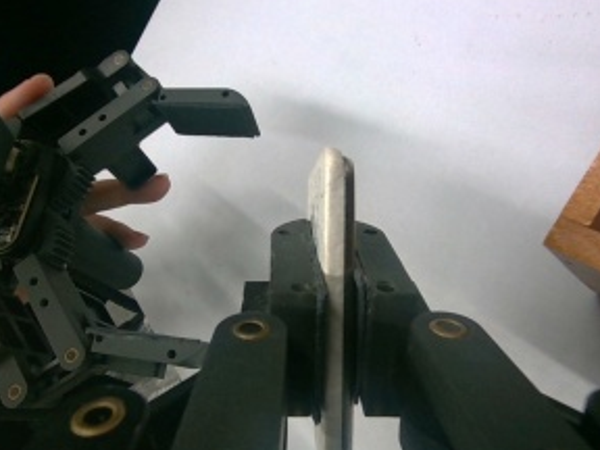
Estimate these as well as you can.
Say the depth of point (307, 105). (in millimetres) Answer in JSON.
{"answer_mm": 264}
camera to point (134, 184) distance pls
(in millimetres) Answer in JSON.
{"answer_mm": 225}
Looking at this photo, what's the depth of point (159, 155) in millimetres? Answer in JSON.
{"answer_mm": 381}
